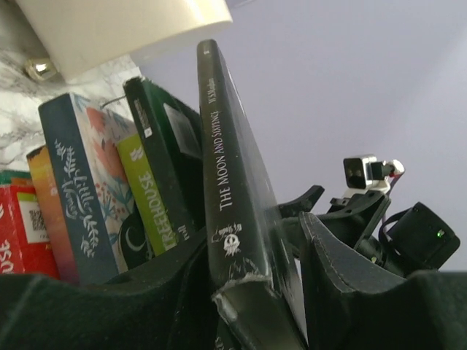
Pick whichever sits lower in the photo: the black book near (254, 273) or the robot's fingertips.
The black book near (254, 273)
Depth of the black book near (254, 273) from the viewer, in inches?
Approximately 3.0 in
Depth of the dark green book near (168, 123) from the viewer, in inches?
Approximately 6.9 in
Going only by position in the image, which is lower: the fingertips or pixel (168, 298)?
Pixel (168, 298)
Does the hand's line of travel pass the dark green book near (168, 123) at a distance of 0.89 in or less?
No
